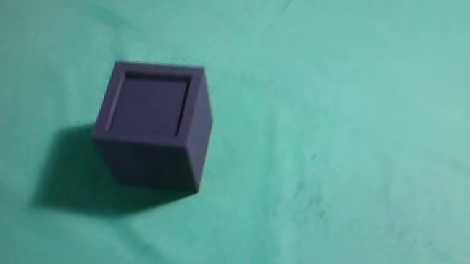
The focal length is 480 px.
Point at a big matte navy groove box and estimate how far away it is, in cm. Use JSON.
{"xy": [153, 136], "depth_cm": 37.6}
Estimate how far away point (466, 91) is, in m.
0.47
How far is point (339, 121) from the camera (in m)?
0.47
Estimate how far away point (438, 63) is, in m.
0.49
